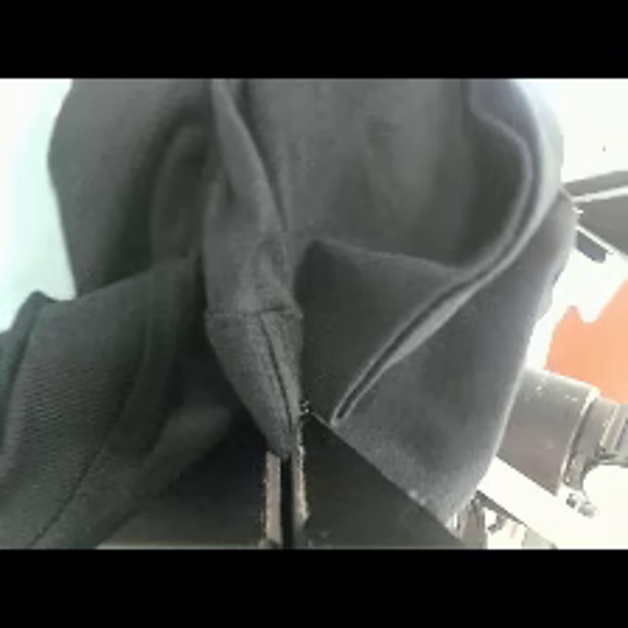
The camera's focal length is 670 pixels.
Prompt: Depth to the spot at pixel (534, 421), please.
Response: Around 0.527 m.

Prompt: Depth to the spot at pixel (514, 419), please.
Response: Around 0.537 m.

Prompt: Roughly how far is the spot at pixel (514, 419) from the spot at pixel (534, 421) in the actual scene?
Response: Just about 0.016 m.

